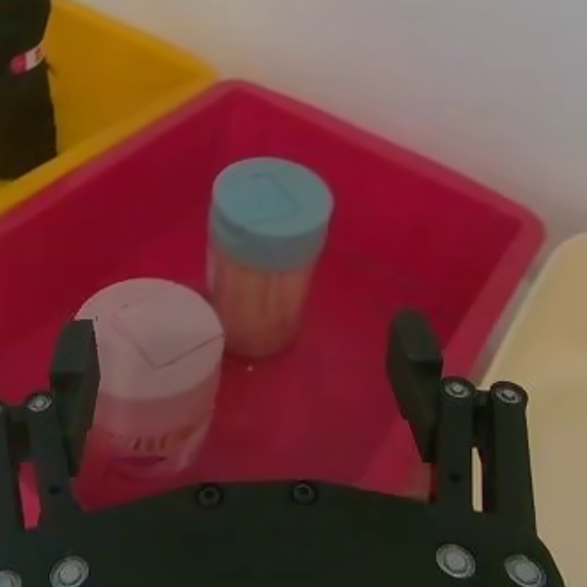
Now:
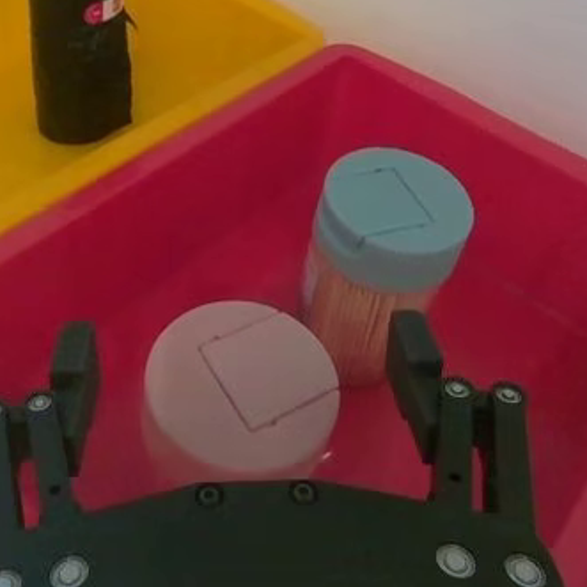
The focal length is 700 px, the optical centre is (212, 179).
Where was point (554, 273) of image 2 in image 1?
[412, 252]
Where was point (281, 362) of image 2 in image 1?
[176, 316]
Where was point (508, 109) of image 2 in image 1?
[372, 123]
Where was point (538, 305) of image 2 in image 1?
[403, 280]
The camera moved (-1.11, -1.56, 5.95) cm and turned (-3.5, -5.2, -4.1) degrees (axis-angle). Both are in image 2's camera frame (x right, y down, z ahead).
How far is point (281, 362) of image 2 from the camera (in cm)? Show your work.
Match in image 1: (176, 316)
Lens distortion: small
Corrected for the turn = (176, 316) rotated by (3.5, 5.2, 4.1) degrees = (232, 271)
Disparity in y = 271 - 362 = -91 px
Pixels from centre = 271 - 179 = 92 px
Depth = (focal length * move down - pixels from centre * move ahead) / disparity = (700 * (-1.56) - 92 * 5.95) / (-91) = (-1092 - 547.4) / (-91) = -1639.4 / (-91) = 18.0 cm
